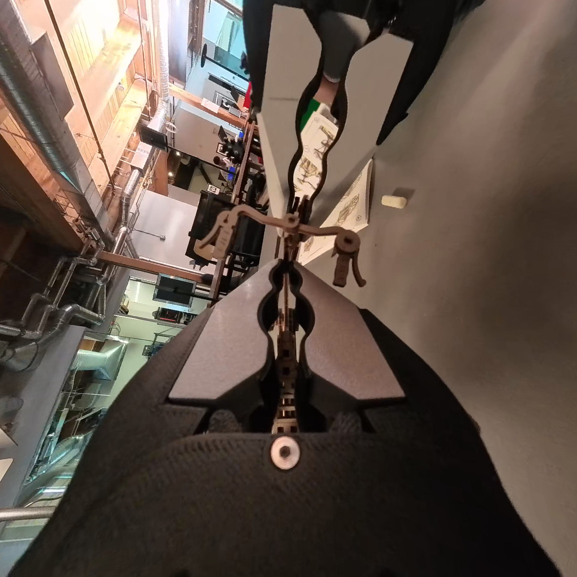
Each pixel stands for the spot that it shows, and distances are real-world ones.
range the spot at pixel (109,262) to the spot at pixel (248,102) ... 3.79 metres
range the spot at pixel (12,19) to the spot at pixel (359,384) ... 3.43 metres
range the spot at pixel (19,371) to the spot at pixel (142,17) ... 6.78 metres
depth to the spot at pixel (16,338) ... 3.45 metres
